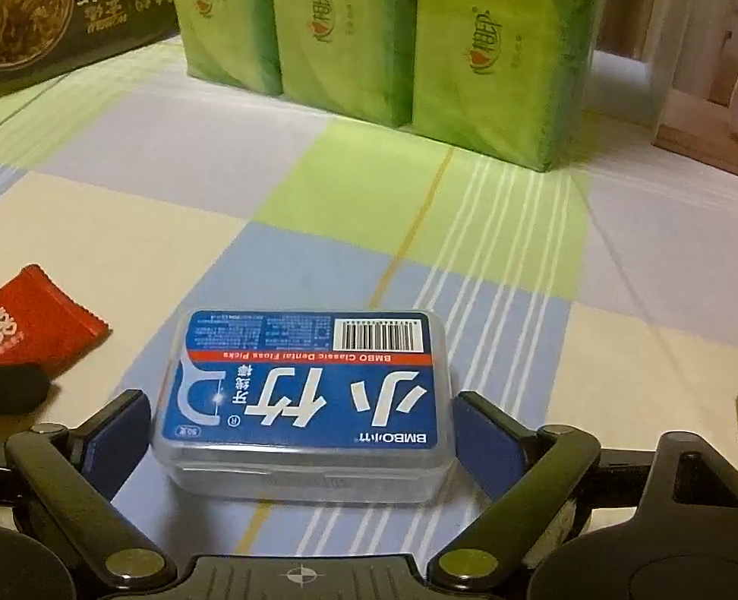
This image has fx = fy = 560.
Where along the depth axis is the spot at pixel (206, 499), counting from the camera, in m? roughly 0.163 metres
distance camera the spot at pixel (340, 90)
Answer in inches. roughly 11.8 inches
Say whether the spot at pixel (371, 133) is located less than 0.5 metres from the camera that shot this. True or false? true
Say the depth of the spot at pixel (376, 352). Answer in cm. roughly 13.3 centimetres
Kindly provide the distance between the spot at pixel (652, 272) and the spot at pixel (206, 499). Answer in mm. roughly 204 millimetres
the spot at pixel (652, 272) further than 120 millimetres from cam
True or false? true
